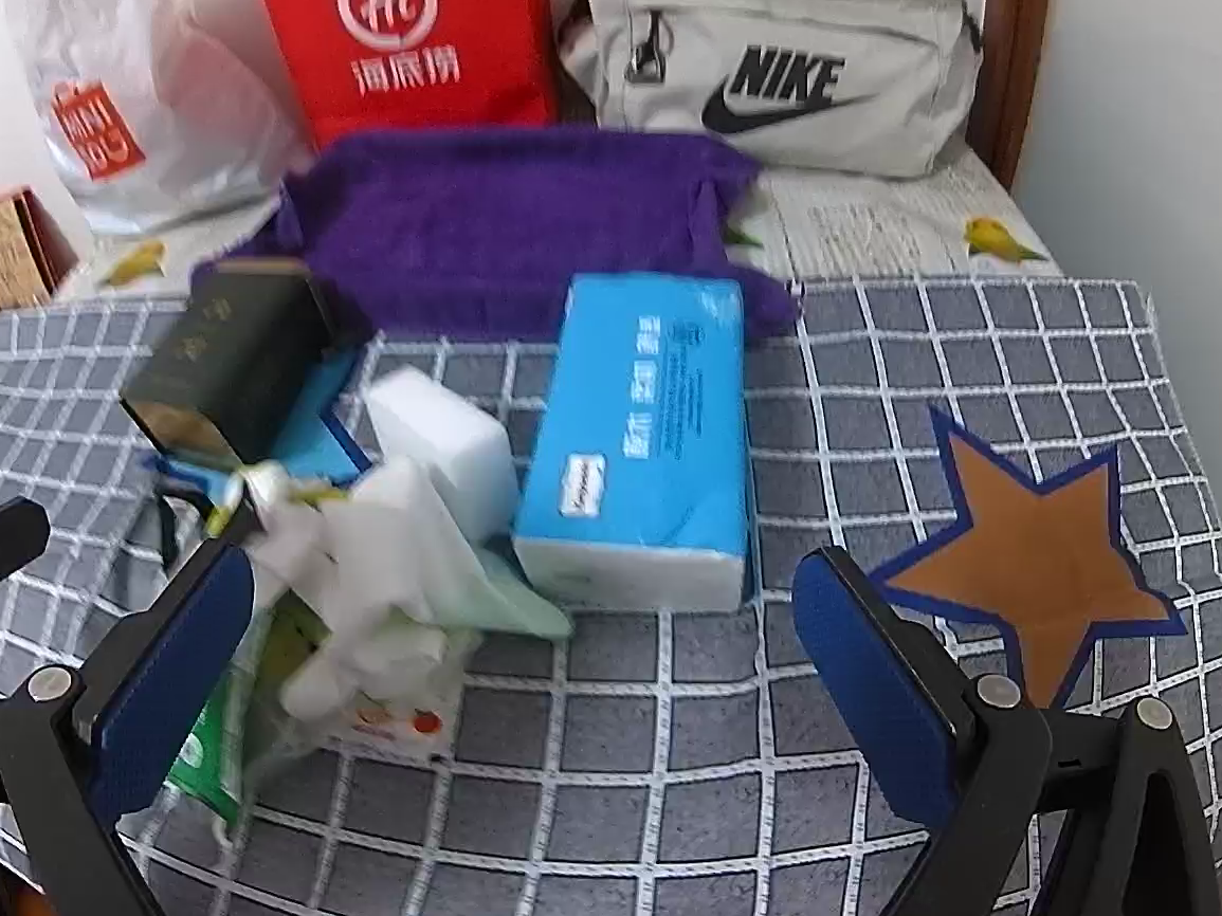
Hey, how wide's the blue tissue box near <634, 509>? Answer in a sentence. Side to side, the width of the blue tissue box near <634, 509> is about 0.086 meters.
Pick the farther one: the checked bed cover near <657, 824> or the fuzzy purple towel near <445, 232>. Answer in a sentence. As for the checked bed cover near <657, 824> and the fuzzy purple towel near <445, 232>, the farther away is the fuzzy purple towel.
